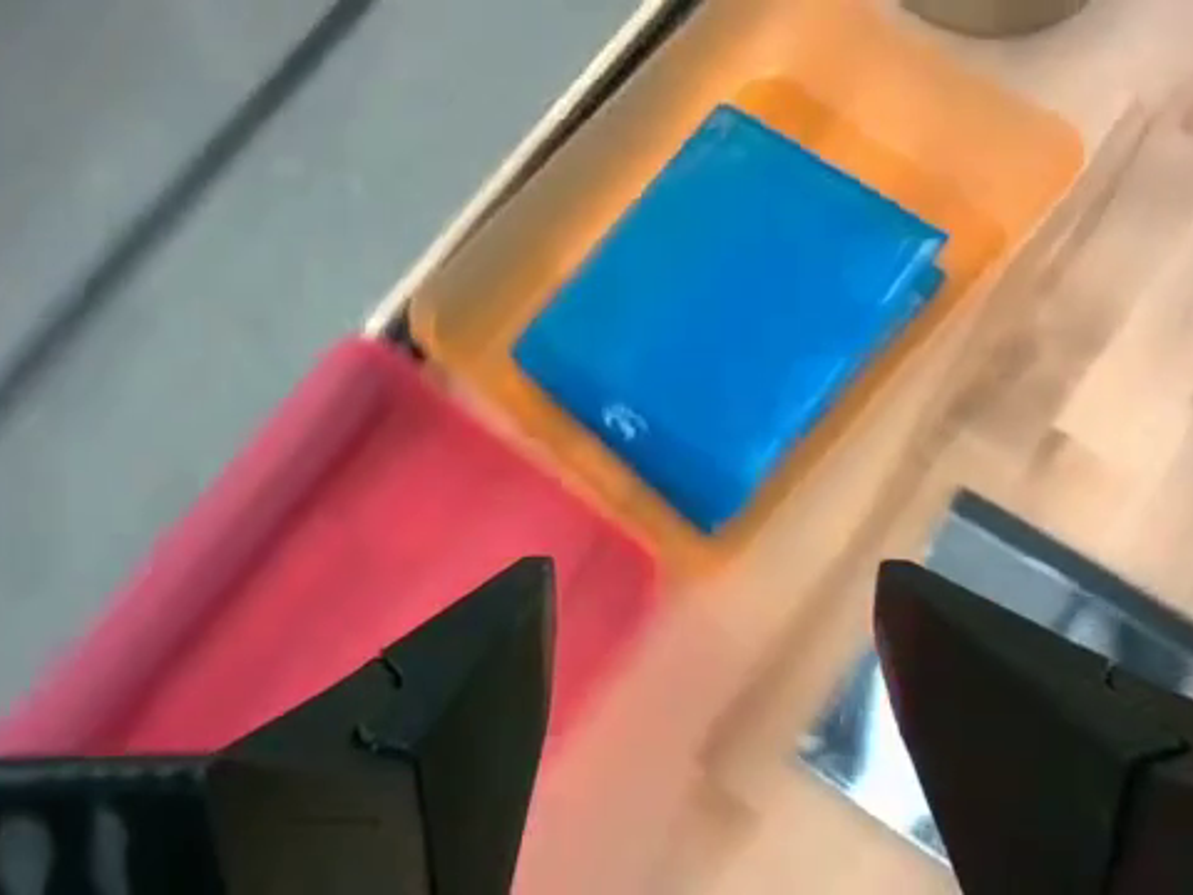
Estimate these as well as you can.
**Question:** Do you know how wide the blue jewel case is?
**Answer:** It measures about 176 mm.

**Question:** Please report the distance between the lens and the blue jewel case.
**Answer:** I'd estimate 384 mm.

